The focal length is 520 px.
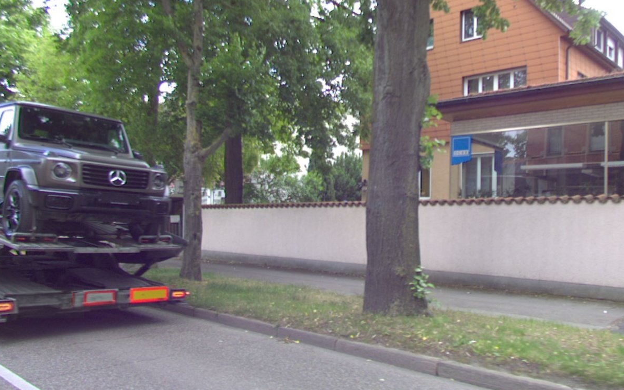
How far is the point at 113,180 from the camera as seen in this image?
21.4 feet

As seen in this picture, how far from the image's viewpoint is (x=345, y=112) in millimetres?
17816

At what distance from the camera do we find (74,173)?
6.25 meters

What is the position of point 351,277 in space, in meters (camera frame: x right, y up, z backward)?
(0.98, -1.93, -12.54)

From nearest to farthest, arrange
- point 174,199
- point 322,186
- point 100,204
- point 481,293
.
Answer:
point 100,204 → point 174,199 → point 481,293 → point 322,186

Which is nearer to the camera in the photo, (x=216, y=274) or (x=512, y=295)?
(x=512, y=295)

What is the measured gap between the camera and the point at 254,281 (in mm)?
12211

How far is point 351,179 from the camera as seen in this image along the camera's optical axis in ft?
125

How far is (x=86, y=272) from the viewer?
8760mm

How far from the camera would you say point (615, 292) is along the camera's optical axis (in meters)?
8.34

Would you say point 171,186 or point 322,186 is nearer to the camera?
point 171,186

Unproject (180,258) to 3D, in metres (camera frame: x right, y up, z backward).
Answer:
(-1.97, -0.94, -8.11)

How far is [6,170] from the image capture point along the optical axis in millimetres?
7515

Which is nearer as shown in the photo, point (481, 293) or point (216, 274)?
point (481, 293)

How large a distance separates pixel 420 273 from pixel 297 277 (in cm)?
629

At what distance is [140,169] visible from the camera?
6611 mm

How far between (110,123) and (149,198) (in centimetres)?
291

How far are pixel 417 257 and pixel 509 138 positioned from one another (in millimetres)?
9737

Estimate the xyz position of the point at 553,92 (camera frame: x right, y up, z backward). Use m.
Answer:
(5.25, 2.17, -10.90)

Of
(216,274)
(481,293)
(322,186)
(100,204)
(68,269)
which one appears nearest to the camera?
(100,204)

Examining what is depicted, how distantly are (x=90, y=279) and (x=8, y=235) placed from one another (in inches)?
78.0

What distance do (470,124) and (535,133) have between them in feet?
8.31

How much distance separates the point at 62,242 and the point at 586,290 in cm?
815
